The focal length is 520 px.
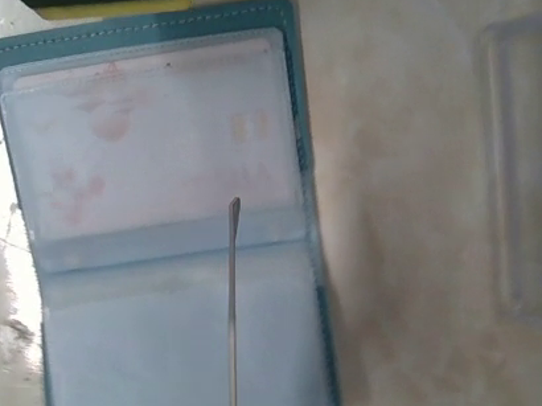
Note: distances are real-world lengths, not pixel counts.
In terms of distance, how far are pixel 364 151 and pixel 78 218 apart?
0.10m

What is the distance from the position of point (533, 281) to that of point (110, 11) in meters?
0.17

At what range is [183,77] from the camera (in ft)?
0.56

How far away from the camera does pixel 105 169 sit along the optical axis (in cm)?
17.3

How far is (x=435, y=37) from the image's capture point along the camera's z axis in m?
0.18

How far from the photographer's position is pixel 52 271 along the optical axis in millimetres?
177

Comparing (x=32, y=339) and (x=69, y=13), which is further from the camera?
(x=32, y=339)

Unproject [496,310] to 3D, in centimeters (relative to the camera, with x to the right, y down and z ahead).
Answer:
(8.5, 4.1, 19.9)

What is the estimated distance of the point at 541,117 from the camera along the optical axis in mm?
191

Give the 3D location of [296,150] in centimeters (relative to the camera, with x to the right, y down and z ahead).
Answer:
(0.9, -1.8, 18.0)

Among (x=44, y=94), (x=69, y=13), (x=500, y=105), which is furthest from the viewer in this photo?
(x=500, y=105)

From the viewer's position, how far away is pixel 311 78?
184 mm

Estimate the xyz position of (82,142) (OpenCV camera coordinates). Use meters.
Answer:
(-0.063, -0.020, 0.172)

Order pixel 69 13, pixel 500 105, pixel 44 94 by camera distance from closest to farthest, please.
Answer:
pixel 69 13 → pixel 44 94 → pixel 500 105

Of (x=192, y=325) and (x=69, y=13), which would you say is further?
(x=192, y=325)

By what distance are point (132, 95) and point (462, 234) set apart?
0.415ft

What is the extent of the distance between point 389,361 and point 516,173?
0.272ft

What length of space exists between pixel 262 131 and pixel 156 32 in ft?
0.15

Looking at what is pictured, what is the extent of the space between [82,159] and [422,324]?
0.14 m

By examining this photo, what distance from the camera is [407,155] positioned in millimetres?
190

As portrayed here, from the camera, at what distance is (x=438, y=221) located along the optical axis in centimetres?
19.4

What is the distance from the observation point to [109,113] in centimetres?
17.1
